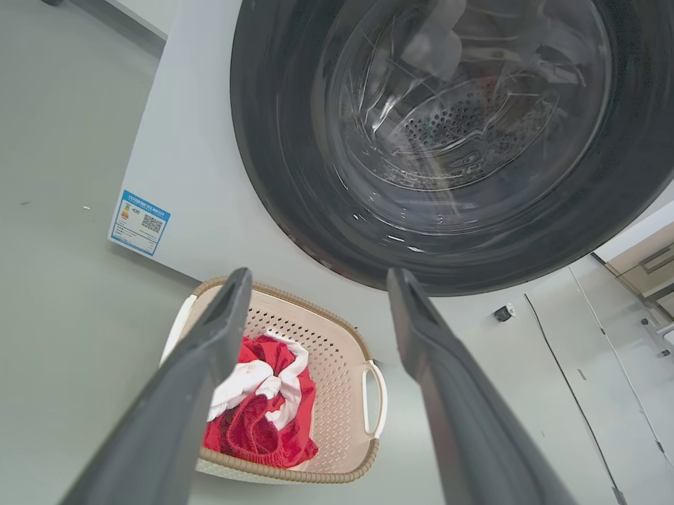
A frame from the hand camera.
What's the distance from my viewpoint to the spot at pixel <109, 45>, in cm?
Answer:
About 98.2 centimetres.
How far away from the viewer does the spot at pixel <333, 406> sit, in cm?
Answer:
About 54.2 centimetres.
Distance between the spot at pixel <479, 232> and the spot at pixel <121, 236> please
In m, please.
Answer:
About 0.564 metres.
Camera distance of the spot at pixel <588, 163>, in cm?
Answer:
About 40.9 centimetres.
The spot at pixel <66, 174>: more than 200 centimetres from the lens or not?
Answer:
No.
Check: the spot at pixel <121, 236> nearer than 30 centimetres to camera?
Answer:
No.
